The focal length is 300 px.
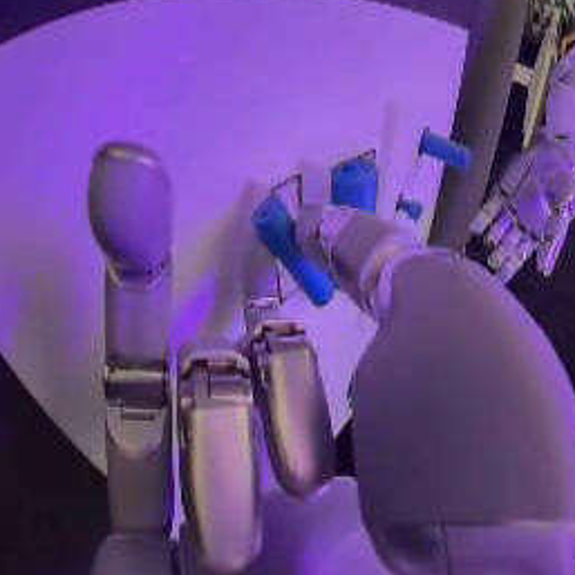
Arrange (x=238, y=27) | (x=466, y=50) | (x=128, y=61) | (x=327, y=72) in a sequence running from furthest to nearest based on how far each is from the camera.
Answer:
(x=466, y=50), (x=327, y=72), (x=238, y=27), (x=128, y=61)

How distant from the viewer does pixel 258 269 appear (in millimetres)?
156

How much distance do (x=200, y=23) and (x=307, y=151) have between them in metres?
0.075

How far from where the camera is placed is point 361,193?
0.147 m

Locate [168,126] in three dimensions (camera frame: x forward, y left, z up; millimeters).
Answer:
(99, 43, 46)

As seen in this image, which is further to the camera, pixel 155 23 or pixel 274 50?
pixel 274 50

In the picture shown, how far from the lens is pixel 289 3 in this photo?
0.111 m

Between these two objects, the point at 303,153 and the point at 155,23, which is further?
the point at 303,153

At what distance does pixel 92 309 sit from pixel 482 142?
1.822ft

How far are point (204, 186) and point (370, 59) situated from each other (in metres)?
0.118

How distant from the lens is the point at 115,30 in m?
0.074

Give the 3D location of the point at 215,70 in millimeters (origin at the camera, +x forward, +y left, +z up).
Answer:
(103, 29, 65)

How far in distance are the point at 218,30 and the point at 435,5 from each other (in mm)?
198

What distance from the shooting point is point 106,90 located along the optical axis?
0.080 metres

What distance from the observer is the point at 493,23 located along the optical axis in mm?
290

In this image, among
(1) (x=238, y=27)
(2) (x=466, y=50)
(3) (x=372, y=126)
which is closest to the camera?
(1) (x=238, y=27)

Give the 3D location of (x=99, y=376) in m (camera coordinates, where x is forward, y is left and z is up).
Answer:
(0.109, 0.078, -0.028)

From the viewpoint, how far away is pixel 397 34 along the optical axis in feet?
0.543

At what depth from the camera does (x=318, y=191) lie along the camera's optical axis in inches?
6.44

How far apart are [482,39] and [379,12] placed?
0.836ft

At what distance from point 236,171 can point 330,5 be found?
0.082 meters

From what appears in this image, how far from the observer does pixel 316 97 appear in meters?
0.142

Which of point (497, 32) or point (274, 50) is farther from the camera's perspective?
point (497, 32)
